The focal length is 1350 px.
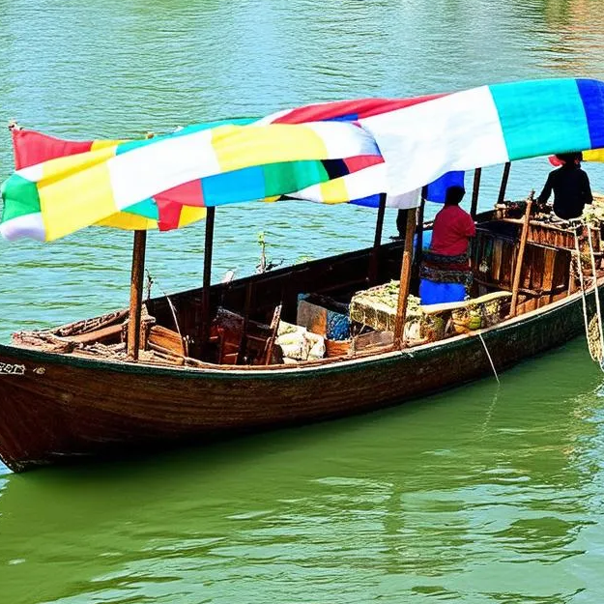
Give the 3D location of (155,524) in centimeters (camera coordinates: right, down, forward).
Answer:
(-92, 139, 849)

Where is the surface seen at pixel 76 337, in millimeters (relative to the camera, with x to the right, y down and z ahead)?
(-1507, 239, 9045)

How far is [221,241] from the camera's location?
14.4 metres

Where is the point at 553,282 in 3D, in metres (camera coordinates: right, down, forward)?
(2.18, -0.17, 11.77)

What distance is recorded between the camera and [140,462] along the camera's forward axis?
9.11 metres

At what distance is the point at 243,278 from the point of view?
1046 cm

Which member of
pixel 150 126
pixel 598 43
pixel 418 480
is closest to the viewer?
pixel 418 480

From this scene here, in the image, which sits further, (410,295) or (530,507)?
(410,295)

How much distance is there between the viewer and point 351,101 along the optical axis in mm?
9955

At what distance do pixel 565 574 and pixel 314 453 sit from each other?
6.82ft

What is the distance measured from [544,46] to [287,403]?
1943cm

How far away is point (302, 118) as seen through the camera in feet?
31.6

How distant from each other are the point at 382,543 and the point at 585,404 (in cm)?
301

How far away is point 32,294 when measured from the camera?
12.5 meters

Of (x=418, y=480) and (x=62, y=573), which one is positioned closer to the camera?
(x=62, y=573)

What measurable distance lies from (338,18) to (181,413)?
23250 mm

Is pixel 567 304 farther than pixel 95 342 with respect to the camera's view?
Yes

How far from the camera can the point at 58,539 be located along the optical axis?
8265 mm

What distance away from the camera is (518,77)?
2421 cm

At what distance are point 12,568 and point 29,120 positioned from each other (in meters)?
12.6

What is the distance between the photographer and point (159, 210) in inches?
380

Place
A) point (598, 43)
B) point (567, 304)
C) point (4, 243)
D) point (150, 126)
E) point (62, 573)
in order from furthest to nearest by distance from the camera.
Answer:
point (598, 43) → point (150, 126) → point (4, 243) → point (567, 304) → point (62, 573)

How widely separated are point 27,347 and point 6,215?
846 millimetres
